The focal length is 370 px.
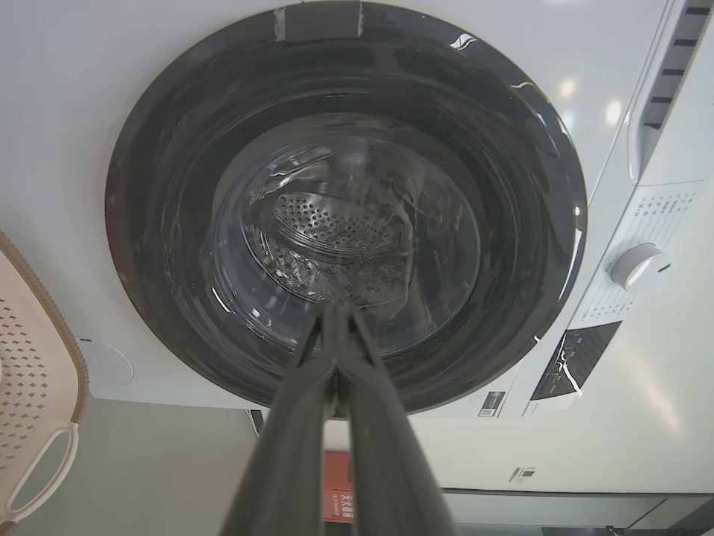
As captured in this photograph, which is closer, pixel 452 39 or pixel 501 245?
pixel 452 39

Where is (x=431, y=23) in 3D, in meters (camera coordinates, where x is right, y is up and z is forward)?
(0.049, 0.164, 0.238)

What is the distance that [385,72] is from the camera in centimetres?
26.3

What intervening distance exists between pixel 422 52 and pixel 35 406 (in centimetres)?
56.8

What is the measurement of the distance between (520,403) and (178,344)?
0.480 metres

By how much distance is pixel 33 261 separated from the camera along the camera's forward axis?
1.399ft

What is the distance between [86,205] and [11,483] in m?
0.311

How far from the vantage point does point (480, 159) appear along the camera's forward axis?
1.038 feet

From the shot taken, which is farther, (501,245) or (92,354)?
(92,354)

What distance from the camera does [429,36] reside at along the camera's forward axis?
24.1 cm

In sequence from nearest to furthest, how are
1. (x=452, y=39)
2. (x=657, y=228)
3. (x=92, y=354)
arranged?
(x=452, y=39) < (x=657, y=228) < (x=92, y=354)

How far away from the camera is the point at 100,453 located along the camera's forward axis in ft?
2.066

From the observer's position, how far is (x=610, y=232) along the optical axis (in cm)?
35.7

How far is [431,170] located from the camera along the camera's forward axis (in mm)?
341

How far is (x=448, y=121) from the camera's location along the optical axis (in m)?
0.295

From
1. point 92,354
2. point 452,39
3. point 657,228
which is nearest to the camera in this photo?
point 452,39

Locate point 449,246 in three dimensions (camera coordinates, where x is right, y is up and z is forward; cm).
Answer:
(9.9, 2.4, 39.6)

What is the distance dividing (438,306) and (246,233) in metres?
0.239

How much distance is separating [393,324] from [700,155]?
13.33 inches

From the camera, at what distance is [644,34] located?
0.258 meters

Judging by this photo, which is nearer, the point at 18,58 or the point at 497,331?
the point at 18,58

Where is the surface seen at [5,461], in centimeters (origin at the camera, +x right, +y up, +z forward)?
(-39.1, -21.6, 37.1)

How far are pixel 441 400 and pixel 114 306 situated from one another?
1.477ft
